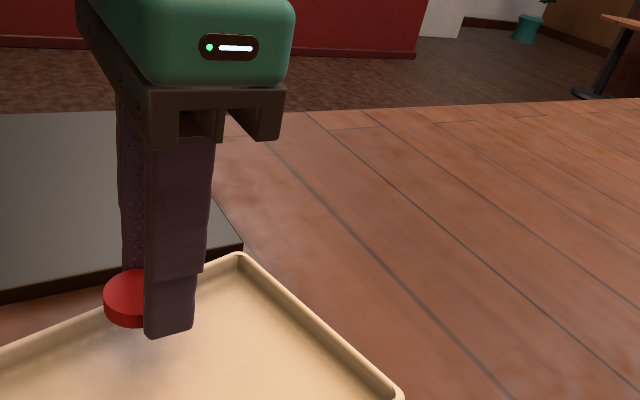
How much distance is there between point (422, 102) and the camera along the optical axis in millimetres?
3259

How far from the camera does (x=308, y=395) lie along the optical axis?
28.4 cm

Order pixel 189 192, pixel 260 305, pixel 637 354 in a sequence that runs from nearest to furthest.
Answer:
pixel 189 192 → pixel 260 305 → pixel 637 354

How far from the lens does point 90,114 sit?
514 mm

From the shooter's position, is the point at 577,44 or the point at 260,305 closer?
the point at 260,305

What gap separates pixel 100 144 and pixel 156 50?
370mm

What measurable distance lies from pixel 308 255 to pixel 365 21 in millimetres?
3683

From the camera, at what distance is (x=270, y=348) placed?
30.8 centimetres

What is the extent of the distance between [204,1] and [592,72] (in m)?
6.267

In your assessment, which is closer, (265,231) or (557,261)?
(265,231)

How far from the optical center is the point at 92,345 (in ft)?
0.931

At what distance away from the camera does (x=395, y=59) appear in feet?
13.528

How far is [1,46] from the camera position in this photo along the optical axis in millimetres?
2607

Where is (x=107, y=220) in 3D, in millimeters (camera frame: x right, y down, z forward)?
(-163, 16, 371)

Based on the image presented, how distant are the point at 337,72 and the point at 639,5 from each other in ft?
7.007

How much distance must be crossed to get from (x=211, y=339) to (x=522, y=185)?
46.1 centimetres

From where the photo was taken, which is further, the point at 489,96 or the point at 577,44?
the point at 577,44

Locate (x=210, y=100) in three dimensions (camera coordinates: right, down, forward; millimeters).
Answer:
(-34, -31, 151)

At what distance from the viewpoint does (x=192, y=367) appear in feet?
0.933

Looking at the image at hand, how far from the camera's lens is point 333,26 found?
3647mm

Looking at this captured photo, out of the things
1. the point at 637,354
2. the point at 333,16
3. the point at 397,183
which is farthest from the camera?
the point at 333,16

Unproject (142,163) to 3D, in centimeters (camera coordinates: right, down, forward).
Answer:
(-8.9, -1.8, 24.2)

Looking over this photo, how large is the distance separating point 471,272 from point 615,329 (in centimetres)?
12.3
